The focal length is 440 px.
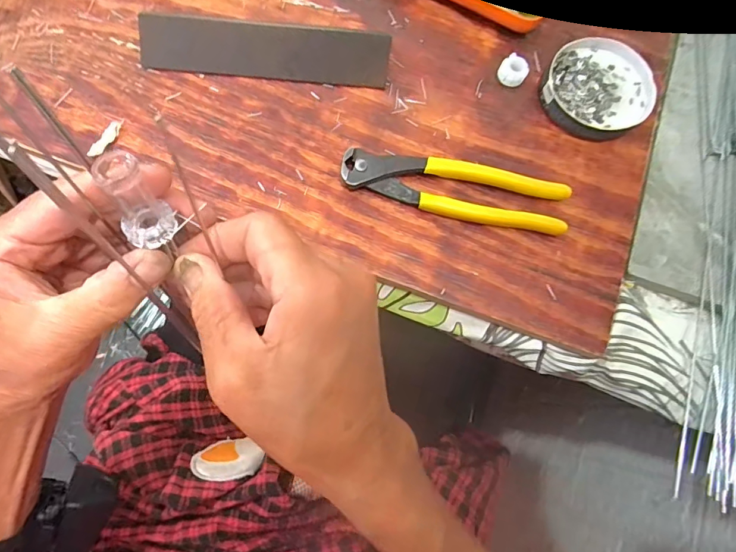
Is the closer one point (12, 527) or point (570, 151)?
point (12, 527)

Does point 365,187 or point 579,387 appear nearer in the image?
point 365,187

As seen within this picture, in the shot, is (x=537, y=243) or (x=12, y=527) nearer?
(x=12, y=527)

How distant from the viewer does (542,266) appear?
0.34 m

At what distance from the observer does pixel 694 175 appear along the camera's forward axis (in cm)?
37.7

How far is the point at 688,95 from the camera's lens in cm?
39.3

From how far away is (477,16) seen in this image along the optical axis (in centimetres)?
38.7

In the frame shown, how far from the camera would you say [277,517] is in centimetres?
31.9

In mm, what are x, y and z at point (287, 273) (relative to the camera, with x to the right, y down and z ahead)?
(-32, -1, 172)

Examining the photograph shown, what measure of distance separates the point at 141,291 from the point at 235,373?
0.199 ft

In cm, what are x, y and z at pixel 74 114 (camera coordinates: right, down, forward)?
(-23.0, -12.7, 32.7)

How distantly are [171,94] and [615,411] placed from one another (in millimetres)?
646

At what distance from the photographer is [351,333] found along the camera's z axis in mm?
176

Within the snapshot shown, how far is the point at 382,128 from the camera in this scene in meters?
0.35

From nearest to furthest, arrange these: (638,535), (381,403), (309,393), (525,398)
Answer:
1. (309,393)
2. (381,403)
3. (638,535)
4. (525,398)

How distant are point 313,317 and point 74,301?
0.10 metres

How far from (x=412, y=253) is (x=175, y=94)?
0.736 ft

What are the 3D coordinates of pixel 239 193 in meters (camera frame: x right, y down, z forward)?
(-0.097, -0.062, 0.325)

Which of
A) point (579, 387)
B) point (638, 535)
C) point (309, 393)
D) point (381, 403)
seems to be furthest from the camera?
point (579, 387)

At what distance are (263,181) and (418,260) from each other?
129mm

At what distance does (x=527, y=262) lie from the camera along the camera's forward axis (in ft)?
1.11

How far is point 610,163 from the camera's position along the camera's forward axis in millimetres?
366

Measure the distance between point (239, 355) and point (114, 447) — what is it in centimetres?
23.8
